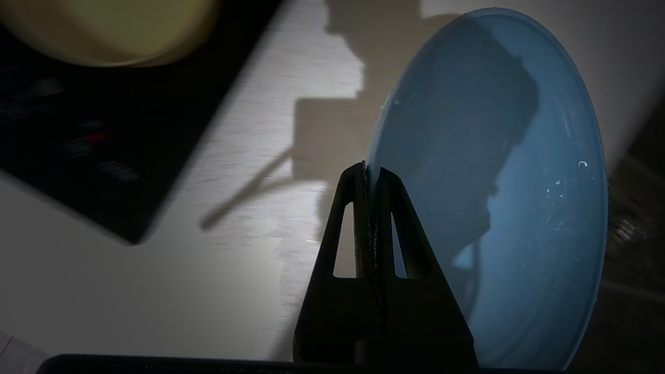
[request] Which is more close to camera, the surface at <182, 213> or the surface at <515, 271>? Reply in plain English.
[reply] It looks like the surface at <515, 271> is nearer.
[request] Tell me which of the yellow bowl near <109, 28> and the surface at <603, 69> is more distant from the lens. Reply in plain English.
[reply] That would be the surface at <603, 69>.
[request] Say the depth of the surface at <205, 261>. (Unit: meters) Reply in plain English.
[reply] I'd say 0.254 meters.
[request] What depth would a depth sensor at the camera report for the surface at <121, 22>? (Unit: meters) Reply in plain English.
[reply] It's about 0.232 meters away.
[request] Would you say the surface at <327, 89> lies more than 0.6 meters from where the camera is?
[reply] no
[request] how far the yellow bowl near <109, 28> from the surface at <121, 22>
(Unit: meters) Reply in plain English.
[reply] Roughly 0.009 meters.
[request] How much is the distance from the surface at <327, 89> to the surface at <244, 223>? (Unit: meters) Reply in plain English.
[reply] 0.120 meters
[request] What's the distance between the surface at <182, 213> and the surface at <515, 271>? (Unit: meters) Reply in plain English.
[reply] It comes to 0.226 meters.
